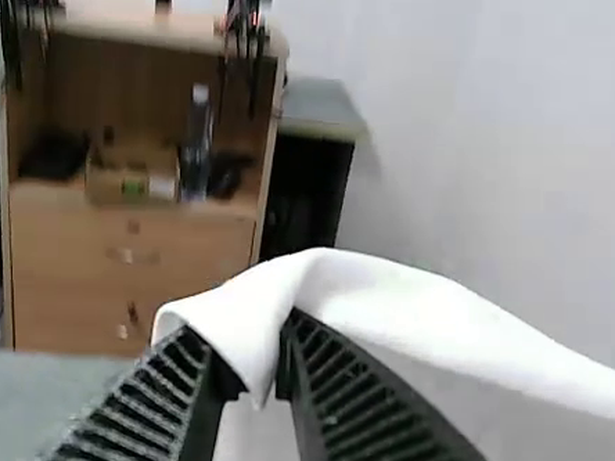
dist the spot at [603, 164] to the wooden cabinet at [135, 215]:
87 centimetres.
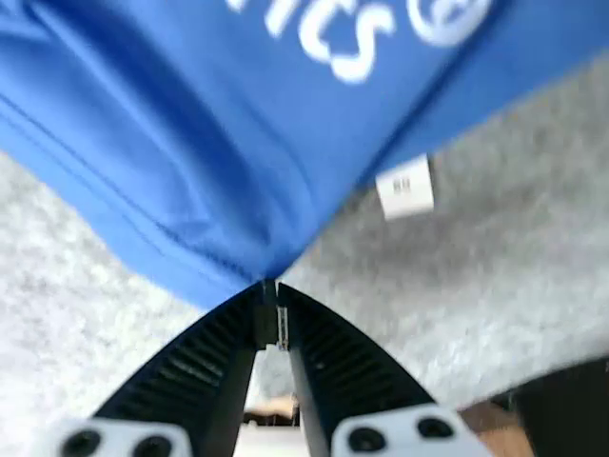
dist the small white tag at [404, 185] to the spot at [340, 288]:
5 centimetres.
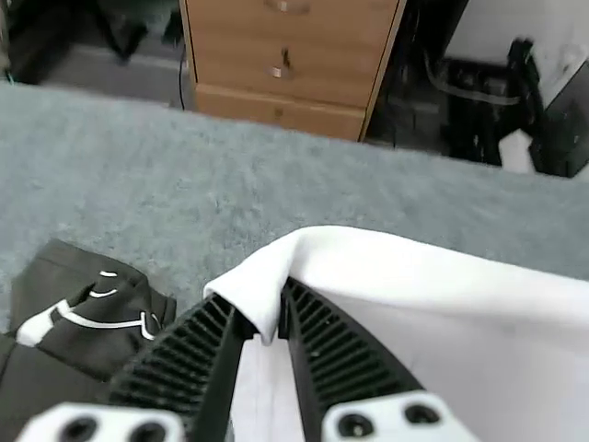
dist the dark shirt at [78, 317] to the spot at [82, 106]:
23 centimetres.
